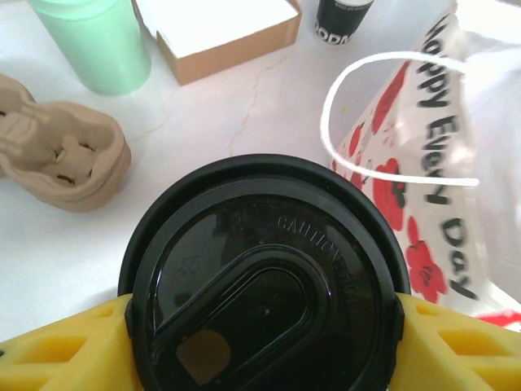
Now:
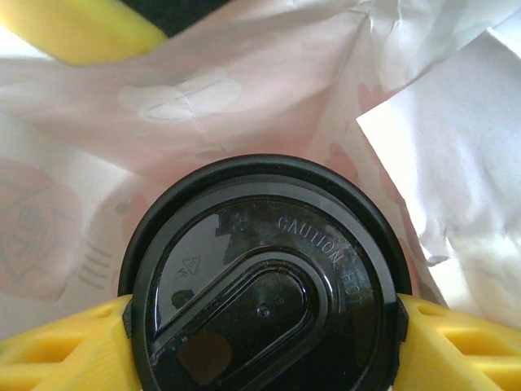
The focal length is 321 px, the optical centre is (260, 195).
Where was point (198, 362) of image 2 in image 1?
moved
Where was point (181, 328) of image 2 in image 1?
moved
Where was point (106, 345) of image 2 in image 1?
on the gripper
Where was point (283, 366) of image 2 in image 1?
moved
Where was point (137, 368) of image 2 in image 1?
on the gripper
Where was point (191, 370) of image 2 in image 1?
moved
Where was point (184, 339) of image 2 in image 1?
moved
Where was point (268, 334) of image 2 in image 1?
moved
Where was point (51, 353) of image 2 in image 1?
on the gripper
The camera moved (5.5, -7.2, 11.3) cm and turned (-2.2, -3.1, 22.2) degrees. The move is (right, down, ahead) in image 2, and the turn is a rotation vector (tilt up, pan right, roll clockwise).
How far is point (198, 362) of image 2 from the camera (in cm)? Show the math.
Match in image 1: it moved, so can't triangulate
Depth by eye ≈ 8.4 cm
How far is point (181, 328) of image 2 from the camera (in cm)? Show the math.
Match in image 1: it moved, so can't triangulate
Depth by eye ≈ 8.4 cm
